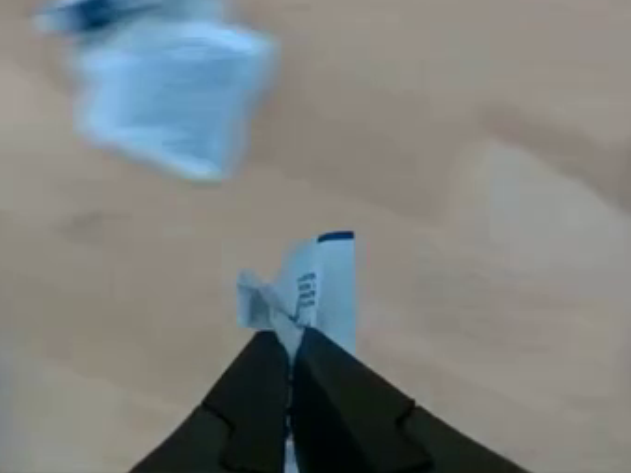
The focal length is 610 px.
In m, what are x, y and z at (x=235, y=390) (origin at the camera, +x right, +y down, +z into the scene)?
(-0.010, 0.020, 0.077)

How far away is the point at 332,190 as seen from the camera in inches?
8.10

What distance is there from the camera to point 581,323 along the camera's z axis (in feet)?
0.744

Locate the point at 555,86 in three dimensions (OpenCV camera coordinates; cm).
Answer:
(7.5, -4.8, 20.6)

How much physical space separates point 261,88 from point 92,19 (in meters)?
0.057

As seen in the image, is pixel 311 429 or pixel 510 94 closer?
pixel 311 429

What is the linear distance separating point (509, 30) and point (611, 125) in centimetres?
4.6

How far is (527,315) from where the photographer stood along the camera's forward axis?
0.735 ft

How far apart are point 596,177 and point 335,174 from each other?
0.281ft

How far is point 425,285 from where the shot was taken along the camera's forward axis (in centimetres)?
21.7

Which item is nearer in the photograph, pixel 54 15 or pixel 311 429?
pixel 311 429

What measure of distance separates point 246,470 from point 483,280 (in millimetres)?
173

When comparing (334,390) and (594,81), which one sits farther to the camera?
(594,81)

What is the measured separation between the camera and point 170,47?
184 mm

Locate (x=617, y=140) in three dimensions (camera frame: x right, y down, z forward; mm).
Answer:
(96, -31, 213)

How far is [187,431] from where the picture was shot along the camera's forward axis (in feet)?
0.214

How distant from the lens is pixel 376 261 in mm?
213

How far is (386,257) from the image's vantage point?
213 millimetres

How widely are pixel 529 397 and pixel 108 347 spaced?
0.503 ft

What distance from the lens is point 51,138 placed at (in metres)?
0.190

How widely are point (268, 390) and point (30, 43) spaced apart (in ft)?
0.518
